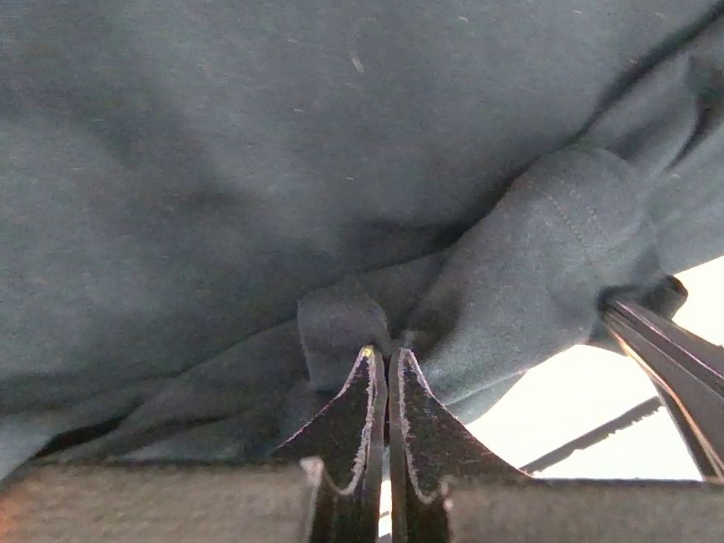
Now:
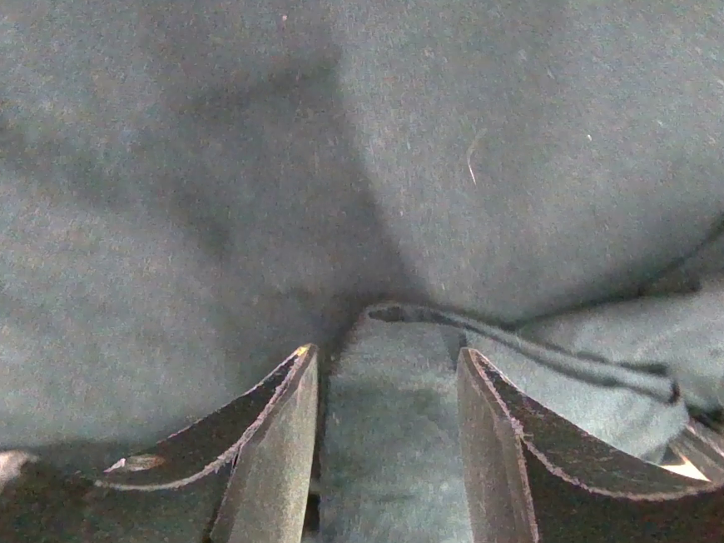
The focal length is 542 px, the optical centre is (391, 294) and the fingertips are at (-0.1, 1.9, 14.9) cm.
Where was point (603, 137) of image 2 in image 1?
[475, 19]
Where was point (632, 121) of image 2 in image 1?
out of view
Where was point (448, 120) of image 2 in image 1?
[324, 13]
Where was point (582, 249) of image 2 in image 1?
[478, 133]
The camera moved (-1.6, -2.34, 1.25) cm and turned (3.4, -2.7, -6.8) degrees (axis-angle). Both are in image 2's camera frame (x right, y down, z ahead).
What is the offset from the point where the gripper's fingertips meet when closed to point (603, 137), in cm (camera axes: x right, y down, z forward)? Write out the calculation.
Same point in image 1: (475, 19)
Lens distortion: small
Without the rotation = (475, 19) rotated by (-3.4, 2.7, 6.8) degrees = (528, 69)
Shift in x = 528 - 603 = -75 px
Pixels from centre = 528 - 391 = 137 px
Depth = (focal length * move right - pixels from centre * move ahead) / shift = (542 * (-1.6) - 137 * 1.25) / (-75) = (-867.2 - 171.25) / (-75) = -1038.45 / (-75) = 13.8 cm
Right of the camera = (x - centre x) * depth / focal length = (603 - 391) * 13.8 / 542 = 5.4 cm
Down from the camera = (y - centre y) * depth / focal length = (137 - 294) * 13.8 / 542 = -4.0 cm
Offset = (right, down, depth) - fingertips = (5.4, -4.0, 13.8) - (-0.1, 1.9, 14.9) = (5.5, -5.9, -1.1) cm
Between the fingers? no
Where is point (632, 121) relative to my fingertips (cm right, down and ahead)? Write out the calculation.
Same point in image 1: out of view, so can't triangulate
Depth by eye ≈ 13.9 cm
Right of the camera = (x - centre x) * depth / focal length = (632 - 391) * 13.9 / 542 = 6.2 cm
Down from the camera = (y - centre y) * depth / focal length = (121 - 294) * 13.9 / 542 = -4.4 cm
Offset = (right, down, depth) - fingertips = (6.2, -4.4, 13.9) - (-0.1, 1.9, 14.9) = (6.3, -6.3, -1.0) cm
Between the fingers? no
